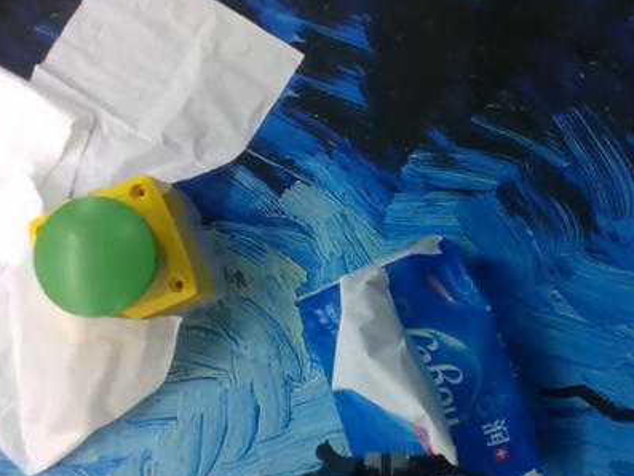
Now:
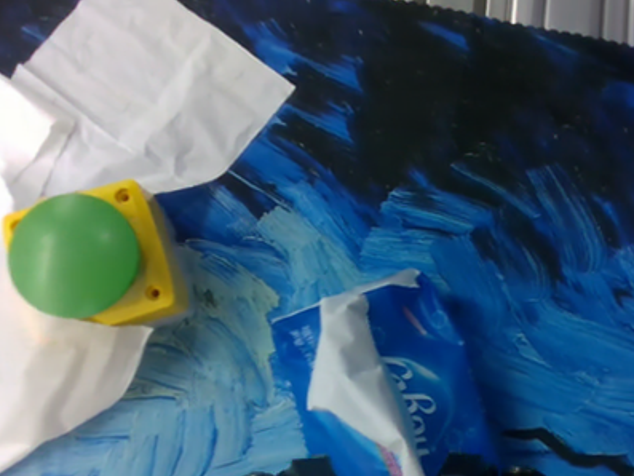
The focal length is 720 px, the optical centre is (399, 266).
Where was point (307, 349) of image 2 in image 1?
[332, 326]
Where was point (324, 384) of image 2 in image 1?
[347, 363]
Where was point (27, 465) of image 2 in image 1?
[86, 450]
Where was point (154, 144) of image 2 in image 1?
[171, 131]
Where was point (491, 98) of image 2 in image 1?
[508, 43]
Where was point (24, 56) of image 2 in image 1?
[40, 56]
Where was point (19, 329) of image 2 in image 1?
[57, 329]
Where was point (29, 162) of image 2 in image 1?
[56, 161]
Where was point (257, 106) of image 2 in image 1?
[268, 80]
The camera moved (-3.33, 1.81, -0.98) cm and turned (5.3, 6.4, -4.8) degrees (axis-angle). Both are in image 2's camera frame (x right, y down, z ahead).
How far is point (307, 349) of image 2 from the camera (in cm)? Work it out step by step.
In image 1: (332, 326)
Lens distortion: small
With the camera's turn undone = (332, 326) rotated by (-5.3, -6.4, 4.8) degrees = (241, 386)
Disparity in x = 241 - 307 = -66 px
Pixels from centre = 241 - 399 = -158 px
Depth = (focal length * move right - pixels from centre * move ahead) / disparity = (720 * (-3.33) - (-158) * (-0.98)) / (-66) = (-2397.6 - 154.84) / (-66) = -2552.44 / (-66) = 38.7 cm
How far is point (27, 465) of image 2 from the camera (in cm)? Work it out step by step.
In image 1: (86, 450)
Lens distortion: small
With the camera's turn undone = (86, 450) rotated by (-5.3, -6.4, 4.8) degrees = (-44, 503)
Disparity in x = -44 - 27 = -71 px
Pixels from centre = -44 - 399 = -443 px
Depth = (focal length * move right - pixels from centre * move ahead) / disparity = (720 * (-3.33) - (-443) * (-0.98)) / (-71) = (-2397.6 - 434.14) / (-71) = -2831.74 / (-71) = 39.9 cm
